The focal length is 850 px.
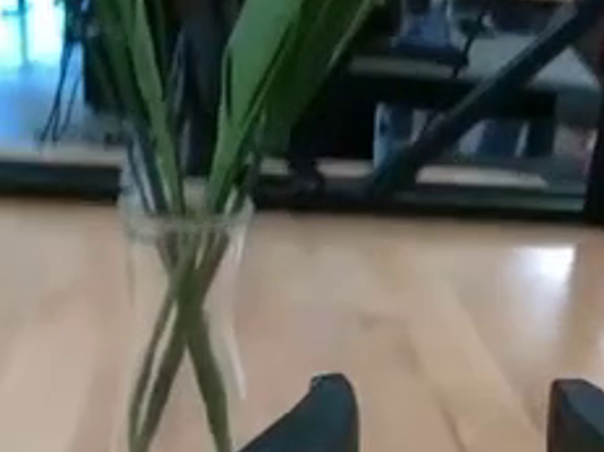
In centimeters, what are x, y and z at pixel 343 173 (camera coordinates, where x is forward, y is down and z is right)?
(82.9, -5.0, 4.3)

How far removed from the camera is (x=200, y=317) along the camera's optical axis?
0.315 m

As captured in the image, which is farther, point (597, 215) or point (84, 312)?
point (597, 215)

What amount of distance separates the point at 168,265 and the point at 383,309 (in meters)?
0.296

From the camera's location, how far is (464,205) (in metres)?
0.793

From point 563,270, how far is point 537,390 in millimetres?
220

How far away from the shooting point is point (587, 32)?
2.474ft

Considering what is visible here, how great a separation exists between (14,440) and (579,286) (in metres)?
0.428

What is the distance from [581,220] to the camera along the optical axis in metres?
0.807

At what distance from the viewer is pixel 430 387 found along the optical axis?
18.88 inches

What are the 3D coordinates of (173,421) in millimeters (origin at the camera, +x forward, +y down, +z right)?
(331, 77, -49)

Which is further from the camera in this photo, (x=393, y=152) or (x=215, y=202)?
(x=393, y=152)

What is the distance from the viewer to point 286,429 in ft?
0.292

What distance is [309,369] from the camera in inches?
19.35

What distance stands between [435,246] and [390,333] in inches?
7.05

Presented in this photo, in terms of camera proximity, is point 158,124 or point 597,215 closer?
point 158,124

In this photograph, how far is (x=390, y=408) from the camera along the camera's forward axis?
45.5 cm

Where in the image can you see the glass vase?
(179, 330)
